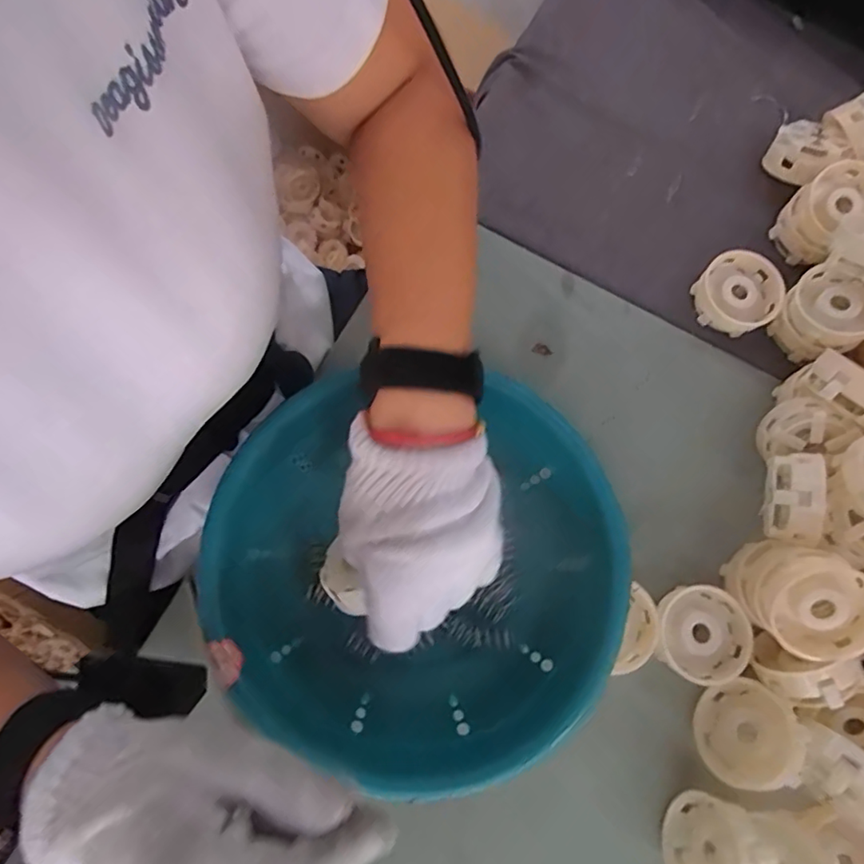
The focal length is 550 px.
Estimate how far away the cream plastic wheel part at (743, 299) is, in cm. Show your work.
Edges: (689, 292), (785, 292)
Physical size ≈ 8.3 cm
Size in the image = 785 − 689 = 96 px
Distance from the camera = focal length × physical size / size in the image = 550 × 8.3 / 96 = 47.6 cm
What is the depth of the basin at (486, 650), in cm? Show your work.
Edges: (195, 584), (630, 584)
Physical size ≈ 30.6 cm
Size in the image = 630 − 195 = 435 px
Distance from the camera = focal length × physical size / size in the image = 550 × 30.6 / 435 = 38.7 cm
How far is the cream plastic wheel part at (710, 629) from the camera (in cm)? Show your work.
Edges: (703, 584), (703, 686)
Physical size ≈ 7.6 cm
Size in the image = 686 − 584 = 102 px
Distance from the camera = focal length × physical size / size in the image = 550 × 7.6 / 102 = 41.0 cm
